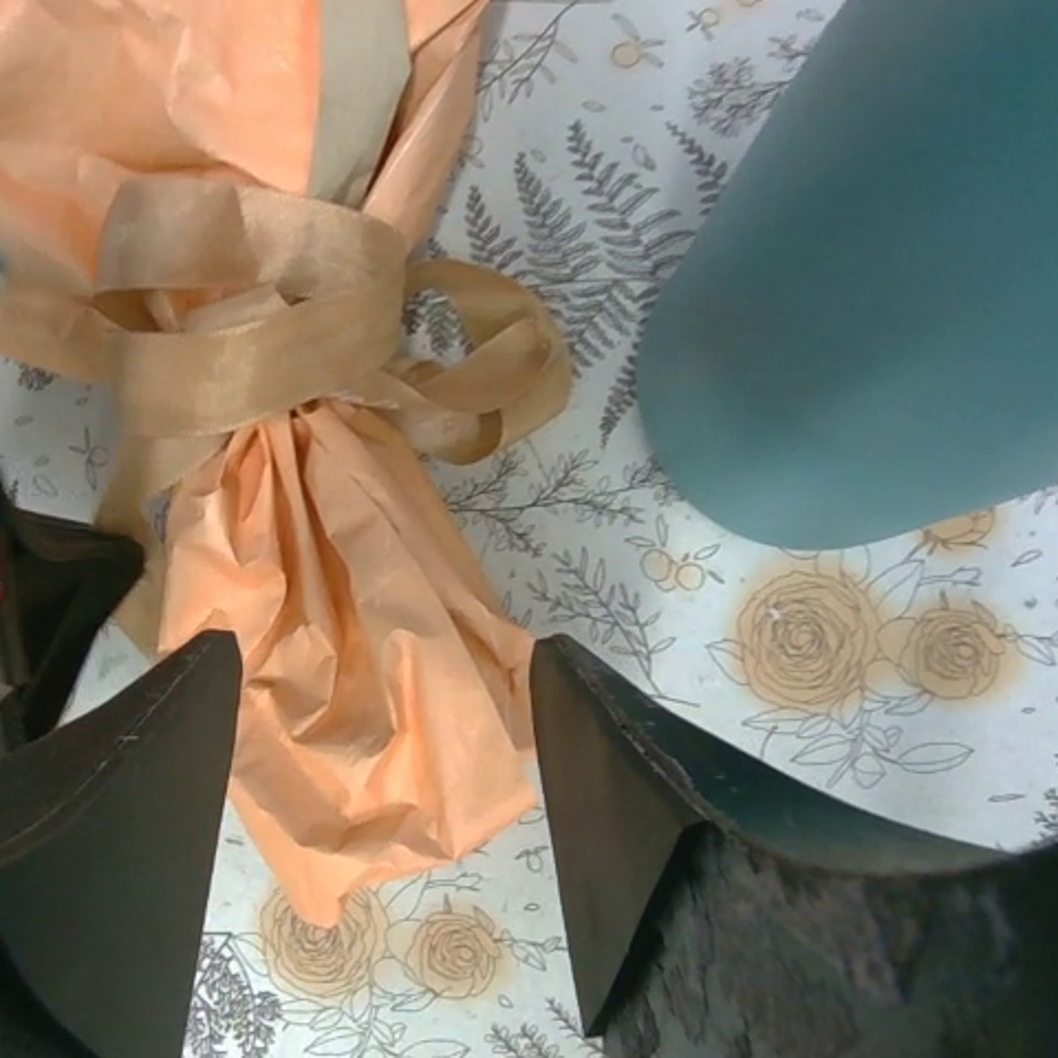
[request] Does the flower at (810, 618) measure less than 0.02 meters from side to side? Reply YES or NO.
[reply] NO
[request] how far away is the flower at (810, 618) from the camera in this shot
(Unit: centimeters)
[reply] 28.0 centimeters
